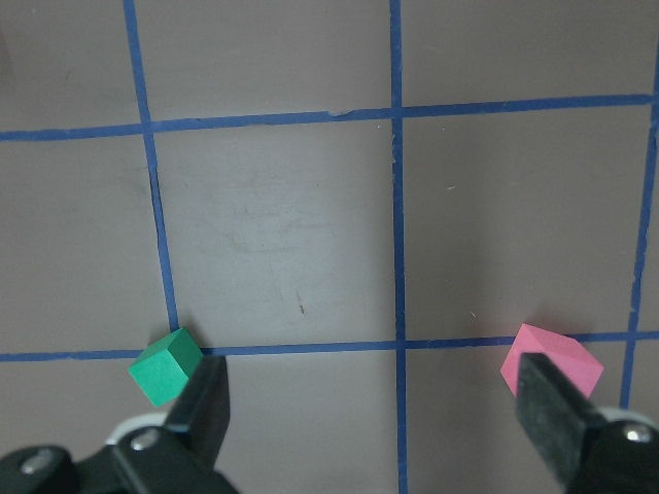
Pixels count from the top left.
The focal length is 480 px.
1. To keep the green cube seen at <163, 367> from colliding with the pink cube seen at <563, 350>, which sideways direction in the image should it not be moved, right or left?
right
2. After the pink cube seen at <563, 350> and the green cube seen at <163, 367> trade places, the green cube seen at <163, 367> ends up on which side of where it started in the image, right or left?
right
